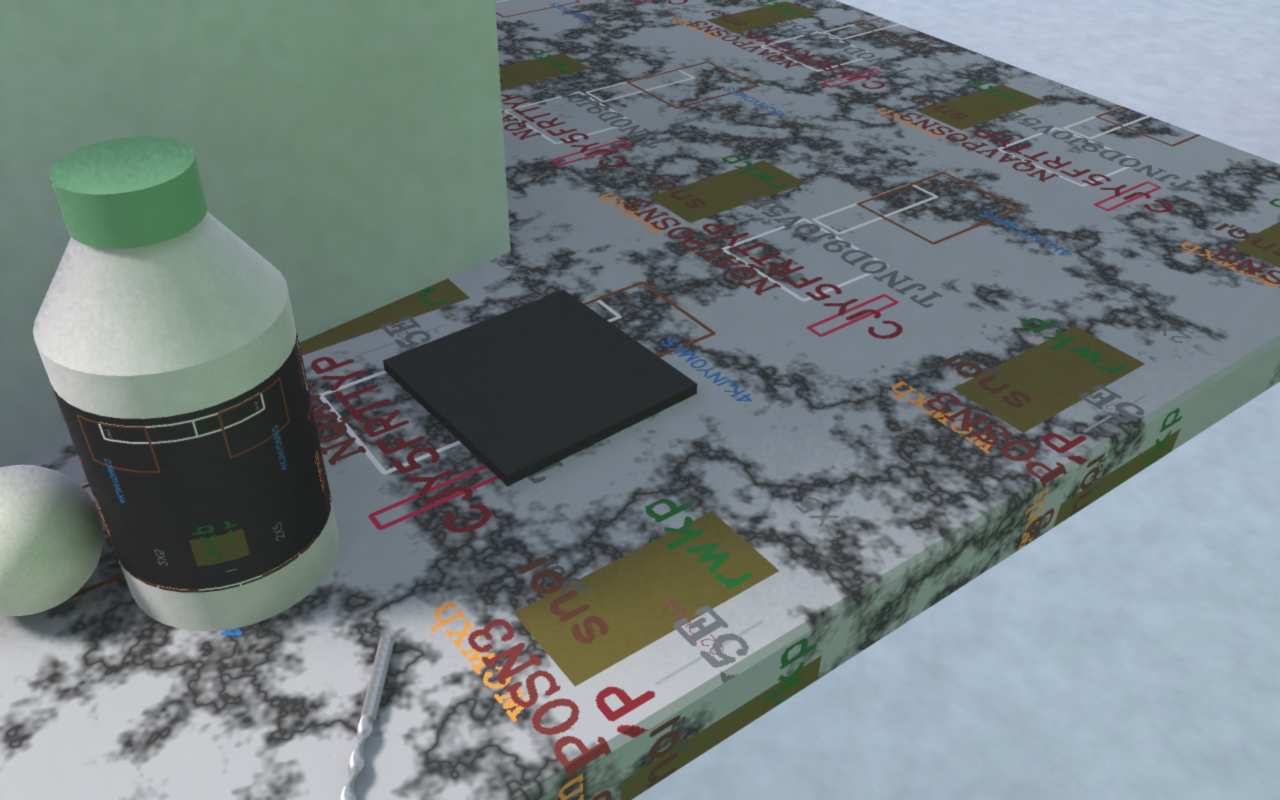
From the viewpoint of this photo, the tile at 538,384 is 376 millimetres away.
The estimated depth of the point at 275,541 from the camera is 284 millimetres.
Going straight from the bottle at 184,392 to the tile at 538,384 covers 146 millimetres.
The bottle at 184,392 lies at roughly 247 millimetres from the camera.
